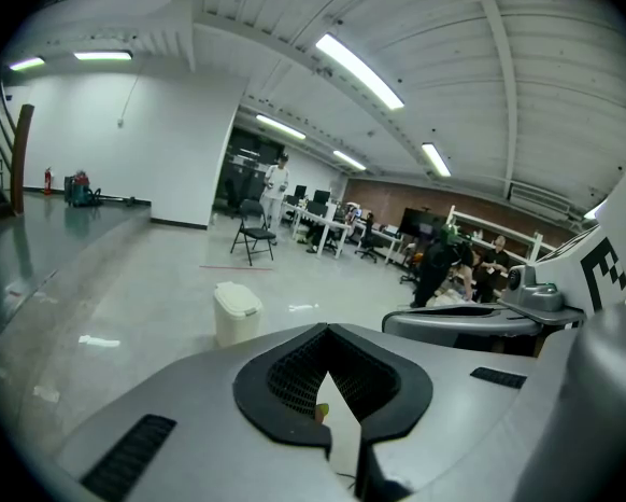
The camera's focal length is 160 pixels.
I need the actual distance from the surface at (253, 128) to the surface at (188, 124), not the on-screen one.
8 ft
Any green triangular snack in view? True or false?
false
